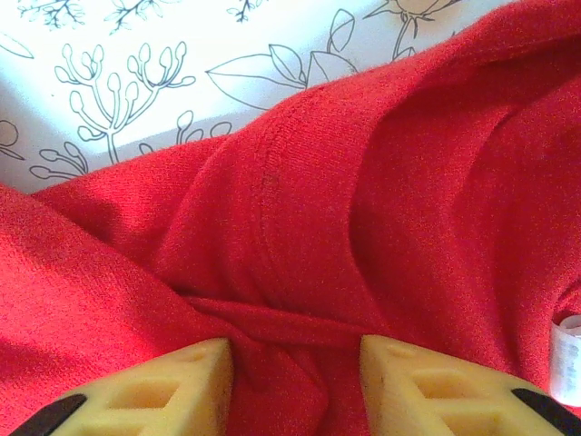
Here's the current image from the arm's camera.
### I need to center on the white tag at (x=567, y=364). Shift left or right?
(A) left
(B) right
(B)

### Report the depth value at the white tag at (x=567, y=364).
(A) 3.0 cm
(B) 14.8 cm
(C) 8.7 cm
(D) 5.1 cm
(C)

